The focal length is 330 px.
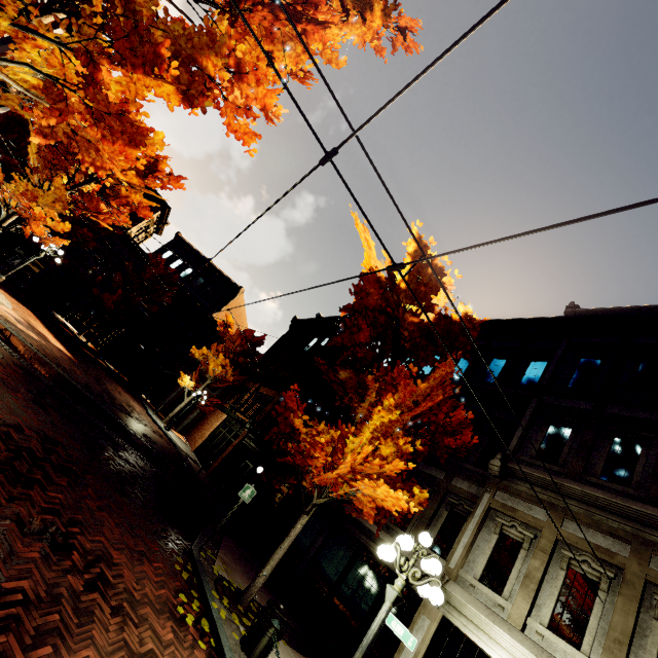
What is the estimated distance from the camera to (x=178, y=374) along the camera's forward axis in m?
31.3

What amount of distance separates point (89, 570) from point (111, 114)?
819cm

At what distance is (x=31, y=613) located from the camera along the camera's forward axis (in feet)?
12.1

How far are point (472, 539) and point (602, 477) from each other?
3749 mm

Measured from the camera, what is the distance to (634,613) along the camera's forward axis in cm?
637

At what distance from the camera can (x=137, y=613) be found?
201 inches

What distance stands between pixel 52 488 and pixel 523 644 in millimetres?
9810

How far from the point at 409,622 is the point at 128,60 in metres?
14.1

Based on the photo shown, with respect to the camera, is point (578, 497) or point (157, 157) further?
point (157, 157)

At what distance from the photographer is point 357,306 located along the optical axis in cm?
984

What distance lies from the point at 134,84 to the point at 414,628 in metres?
13.9

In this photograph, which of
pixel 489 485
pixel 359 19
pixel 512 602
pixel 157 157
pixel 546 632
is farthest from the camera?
pixel 157 157

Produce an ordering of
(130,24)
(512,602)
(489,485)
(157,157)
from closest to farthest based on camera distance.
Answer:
(130,24) → (512,602) → (489,485) → (157,157)

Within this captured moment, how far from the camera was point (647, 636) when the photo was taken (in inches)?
244

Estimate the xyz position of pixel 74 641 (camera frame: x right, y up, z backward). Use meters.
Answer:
(-2.97, -3.64, -3.84)

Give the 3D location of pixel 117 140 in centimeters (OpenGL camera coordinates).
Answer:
(-434, 388, -677)

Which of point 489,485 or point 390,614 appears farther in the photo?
point 489,485

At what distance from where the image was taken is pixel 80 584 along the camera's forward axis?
4656 millimetres

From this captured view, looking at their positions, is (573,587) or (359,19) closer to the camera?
(573,587)

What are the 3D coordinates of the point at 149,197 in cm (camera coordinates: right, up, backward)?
(-1921, 1403, -3522)

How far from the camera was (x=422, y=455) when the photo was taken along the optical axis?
9555 mm

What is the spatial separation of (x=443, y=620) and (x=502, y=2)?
1120 cm

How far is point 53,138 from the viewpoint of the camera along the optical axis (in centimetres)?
739
